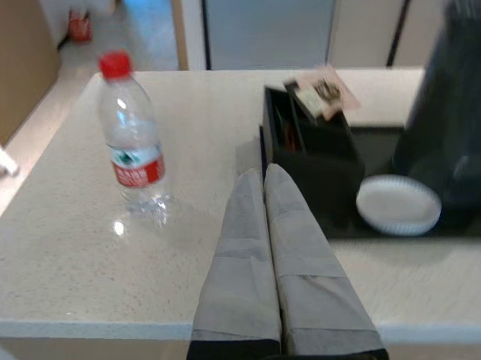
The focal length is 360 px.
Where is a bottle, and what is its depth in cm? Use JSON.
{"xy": [128, 121], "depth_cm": 35.2}
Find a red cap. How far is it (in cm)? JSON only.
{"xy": [115, 64], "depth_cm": 32.5}
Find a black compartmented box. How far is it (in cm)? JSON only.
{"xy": [354, 147], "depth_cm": 48.0}
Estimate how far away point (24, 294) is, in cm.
40.7
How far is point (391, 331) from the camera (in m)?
0.371
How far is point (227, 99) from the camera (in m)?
0.705
